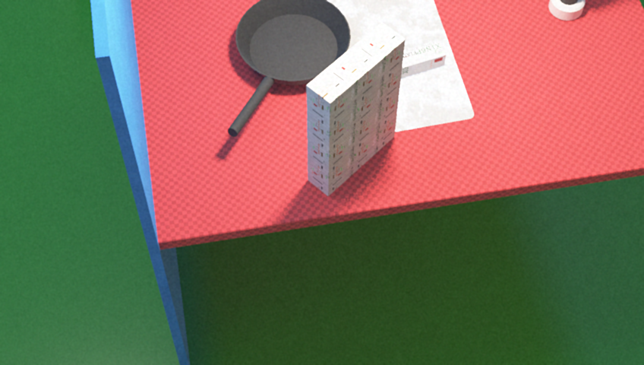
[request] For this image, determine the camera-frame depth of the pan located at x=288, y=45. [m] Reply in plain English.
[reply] Looks like 2.26 m.
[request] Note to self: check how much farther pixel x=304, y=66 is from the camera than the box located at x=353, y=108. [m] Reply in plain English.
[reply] by 0.33 m
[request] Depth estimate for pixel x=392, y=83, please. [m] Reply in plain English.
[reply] Around 1.96 m.
